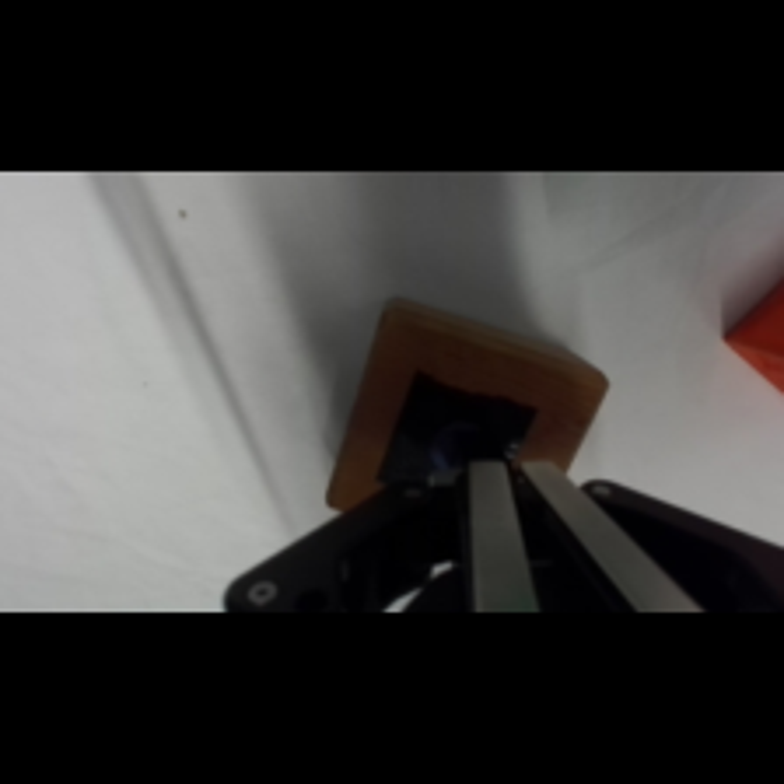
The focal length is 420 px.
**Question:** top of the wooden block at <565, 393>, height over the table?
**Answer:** The top of the wooden block at <565, 393> is 1.5 inches above the table.

